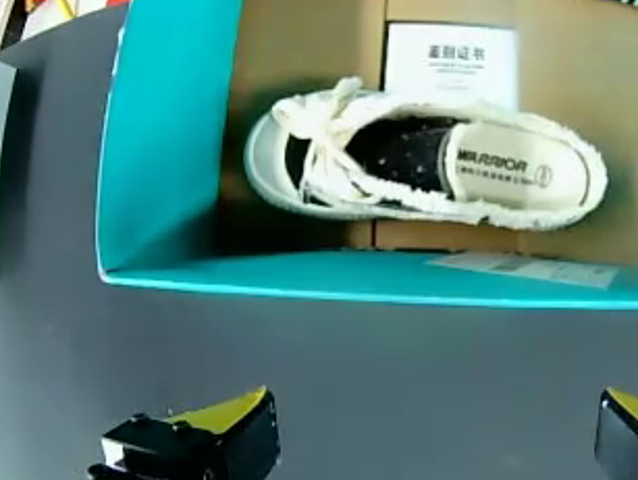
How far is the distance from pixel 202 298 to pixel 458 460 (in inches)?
10.51

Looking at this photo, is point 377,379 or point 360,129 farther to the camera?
point 377,379

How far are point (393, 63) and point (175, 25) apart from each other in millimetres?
182

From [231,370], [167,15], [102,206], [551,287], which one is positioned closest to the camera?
[551,287]

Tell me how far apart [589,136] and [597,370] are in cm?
20.0

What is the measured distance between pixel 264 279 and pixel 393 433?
0.678 feet

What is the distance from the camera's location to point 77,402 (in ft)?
1.457

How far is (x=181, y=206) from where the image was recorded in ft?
1.054

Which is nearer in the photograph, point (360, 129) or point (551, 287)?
point (551, 287)

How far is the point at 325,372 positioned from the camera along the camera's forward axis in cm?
36.1

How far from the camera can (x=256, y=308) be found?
377 millimetres

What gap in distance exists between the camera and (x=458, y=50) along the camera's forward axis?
331 millimetres

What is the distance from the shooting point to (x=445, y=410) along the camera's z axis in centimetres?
33.5

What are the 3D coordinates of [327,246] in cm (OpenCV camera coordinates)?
(0.7, 0.5, 35.6)

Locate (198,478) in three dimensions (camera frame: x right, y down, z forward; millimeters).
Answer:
(-27, 47, 78)

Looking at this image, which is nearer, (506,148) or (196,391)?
(506,148)

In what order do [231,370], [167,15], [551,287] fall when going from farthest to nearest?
[231,370], [167,15], [551,287]

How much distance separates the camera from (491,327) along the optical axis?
12.80 inches

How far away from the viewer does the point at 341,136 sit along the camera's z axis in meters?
0.271

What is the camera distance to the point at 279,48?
0.369 metres

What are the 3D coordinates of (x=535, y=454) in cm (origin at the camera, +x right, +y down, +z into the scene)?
(17.6, 18.9, 31.4)

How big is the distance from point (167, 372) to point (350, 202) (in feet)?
0.865

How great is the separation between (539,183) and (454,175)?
3.39 inches
